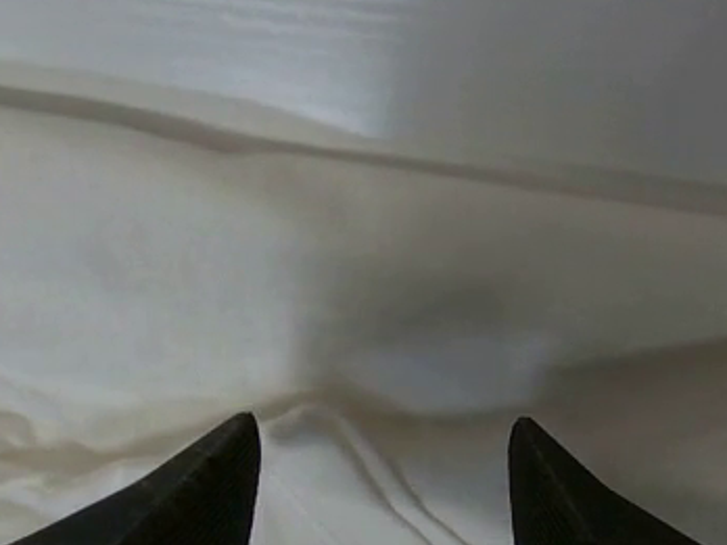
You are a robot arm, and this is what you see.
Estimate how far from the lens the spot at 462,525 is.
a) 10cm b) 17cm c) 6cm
b)
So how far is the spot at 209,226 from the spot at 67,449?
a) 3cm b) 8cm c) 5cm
b)
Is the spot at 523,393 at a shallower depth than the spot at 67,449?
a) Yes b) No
a)
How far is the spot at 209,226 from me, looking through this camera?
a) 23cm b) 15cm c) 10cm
b)
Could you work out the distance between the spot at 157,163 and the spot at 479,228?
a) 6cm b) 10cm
a)
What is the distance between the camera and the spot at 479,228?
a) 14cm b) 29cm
a)
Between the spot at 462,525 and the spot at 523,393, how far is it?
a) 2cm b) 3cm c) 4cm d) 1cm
c)
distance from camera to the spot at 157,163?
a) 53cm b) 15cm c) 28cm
b)
